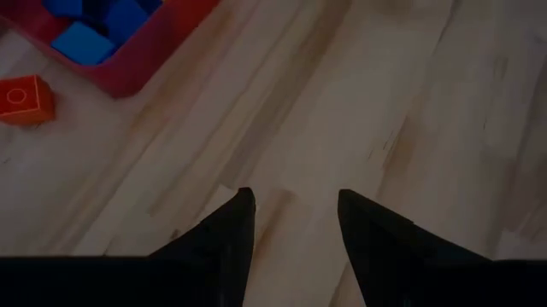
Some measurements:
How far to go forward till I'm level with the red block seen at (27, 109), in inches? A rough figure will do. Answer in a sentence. In the gripper's forward direction, the gap from the tips to the red block seen at (27, 109) measures 5 inches.
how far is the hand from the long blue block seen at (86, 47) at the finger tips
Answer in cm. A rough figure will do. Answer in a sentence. Measured from the fingertips, the long blue block seen at (86, 47) is 23 centimetres away.
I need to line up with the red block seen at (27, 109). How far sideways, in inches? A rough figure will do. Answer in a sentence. With respect to the gripper tips, the lateral displacement of the red block seen at (27, 109) is 8 inches to the left.
